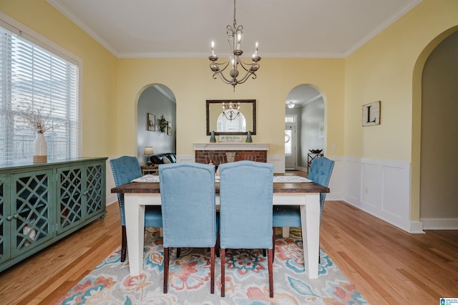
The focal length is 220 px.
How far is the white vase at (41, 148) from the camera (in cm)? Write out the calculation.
Edges: (40, 132), (40, 163)
Real size ≈ 32.0 cm
Apparent size = 163 − 132 = 31 px
Distance from the camera = focal length × real size ÷ apparent size = 220 × 32.0 ÷ 31 = 227.1 cm
